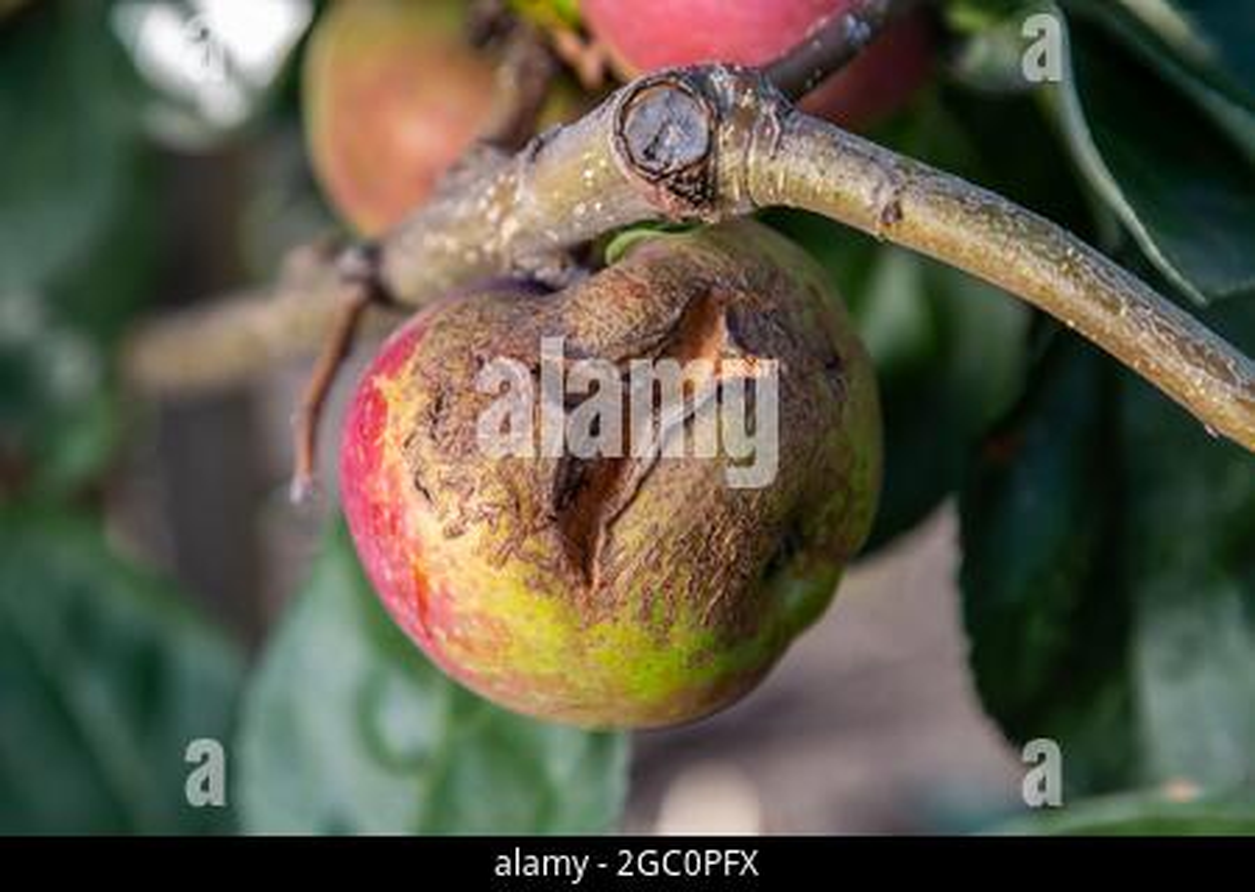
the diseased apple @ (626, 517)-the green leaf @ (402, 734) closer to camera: The diseased apple
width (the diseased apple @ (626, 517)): 6.7 centimeters
